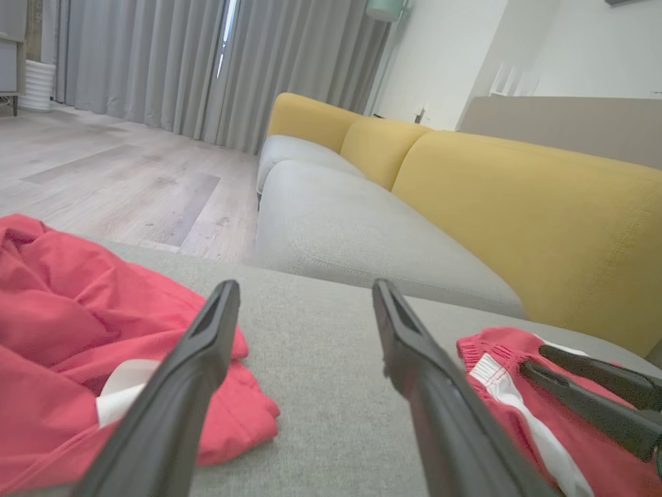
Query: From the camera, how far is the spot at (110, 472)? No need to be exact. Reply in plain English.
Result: 6cm, roughly.
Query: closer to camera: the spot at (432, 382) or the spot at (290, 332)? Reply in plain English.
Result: The spot at (432, 382).
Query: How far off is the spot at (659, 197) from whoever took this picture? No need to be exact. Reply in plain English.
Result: 67cm or so.
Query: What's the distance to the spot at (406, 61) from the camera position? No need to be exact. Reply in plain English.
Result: Close to 272cm.
